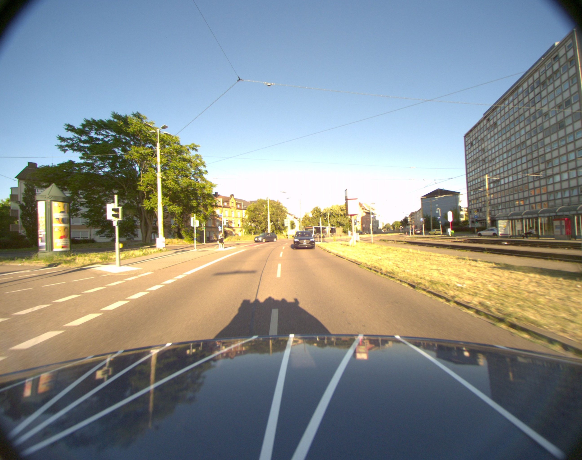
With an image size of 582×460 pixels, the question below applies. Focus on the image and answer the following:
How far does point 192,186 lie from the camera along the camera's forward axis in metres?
29.1

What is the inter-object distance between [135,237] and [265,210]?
32.1 m

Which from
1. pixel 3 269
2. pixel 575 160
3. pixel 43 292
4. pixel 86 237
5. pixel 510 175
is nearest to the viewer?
pixel 43 292

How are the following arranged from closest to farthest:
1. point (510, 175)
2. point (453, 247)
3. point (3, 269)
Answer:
point (3, 269), point (453, 247), point (510, 175)

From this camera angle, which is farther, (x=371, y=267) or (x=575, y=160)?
(x=575, y=160)

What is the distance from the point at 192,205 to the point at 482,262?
3479 cm

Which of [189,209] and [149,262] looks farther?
[189,209]

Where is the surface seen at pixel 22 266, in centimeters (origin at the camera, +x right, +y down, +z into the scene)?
(-1590, 198, 1203)

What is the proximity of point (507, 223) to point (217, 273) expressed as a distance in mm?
32826

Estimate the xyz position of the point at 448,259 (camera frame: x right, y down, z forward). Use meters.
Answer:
(8.27, 1.44, 10.80)

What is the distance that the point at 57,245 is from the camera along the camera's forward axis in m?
14.3

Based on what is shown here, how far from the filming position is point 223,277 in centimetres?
774

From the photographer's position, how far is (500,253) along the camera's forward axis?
1354 cm

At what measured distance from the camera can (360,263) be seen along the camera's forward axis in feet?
31.8

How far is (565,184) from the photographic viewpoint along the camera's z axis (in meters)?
34.6

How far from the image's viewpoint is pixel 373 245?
67.5 ft

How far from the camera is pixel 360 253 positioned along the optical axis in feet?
45.9

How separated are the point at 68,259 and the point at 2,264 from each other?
10.0 ft

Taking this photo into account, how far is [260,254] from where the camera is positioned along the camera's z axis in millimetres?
14981

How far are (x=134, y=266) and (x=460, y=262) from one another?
1625 centimetres

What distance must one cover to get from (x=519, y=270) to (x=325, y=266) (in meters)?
7.25

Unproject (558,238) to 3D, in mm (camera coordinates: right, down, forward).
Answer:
(25508, 587, 19595)

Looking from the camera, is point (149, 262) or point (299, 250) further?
point (299, 250)
